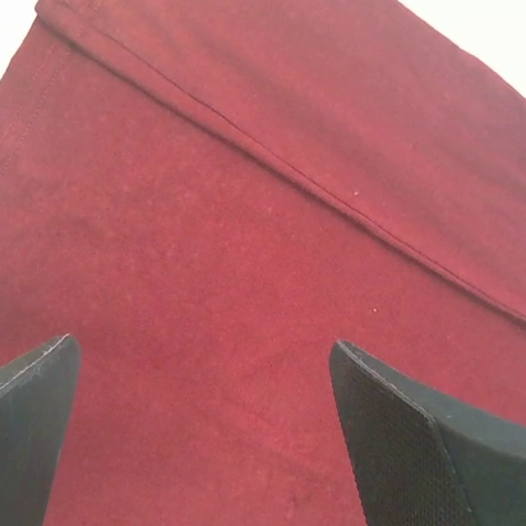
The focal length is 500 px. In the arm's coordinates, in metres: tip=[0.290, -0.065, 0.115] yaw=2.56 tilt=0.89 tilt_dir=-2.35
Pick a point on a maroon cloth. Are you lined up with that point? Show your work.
Maroon cloth: pixel (212, 180)
Where the gripper would land if it went straight down: (152, 325)
Gap right in the image ≈ 0.029 m
Gap up in the image ≈ 0.072 m
Image right, in the arm's axes = (cos(yaw), sin(yaw)) = (cos(2.56), sin(2.56)) = (-0.836, 0.549)
Image up, in the arm's axes = (-sin(yaw), cos(yaw)) = (-0.549, -0.836)
Move = gap right · image right + gap up · image up = 0.029 · (-0.836, 0.549) + 0.072 · (-0.549, -0.836) = (-0.064, -0.044) m
Target = tip + move = (0.290, -0.065) + (-0.064, -0.044) = (0.226, -0.109) m
Length of the move = √((-0.064)² + (-0.044)²) = 0.078 m
Lined up (within 0.02 m)? 0.078 ≥ 0.02, so no
